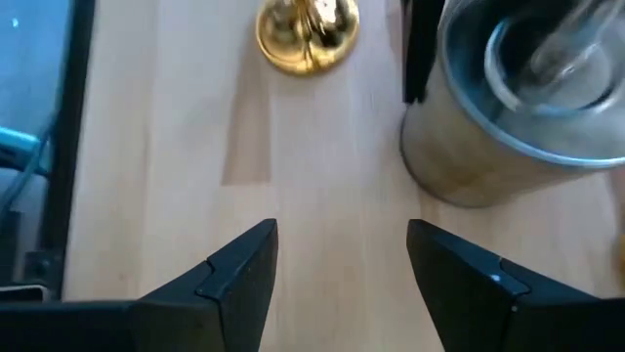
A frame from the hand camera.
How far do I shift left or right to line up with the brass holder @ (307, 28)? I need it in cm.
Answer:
From here, 1.8 centimeters left.
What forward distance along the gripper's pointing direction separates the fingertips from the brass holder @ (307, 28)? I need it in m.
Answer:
Around 0.116 meters forward.
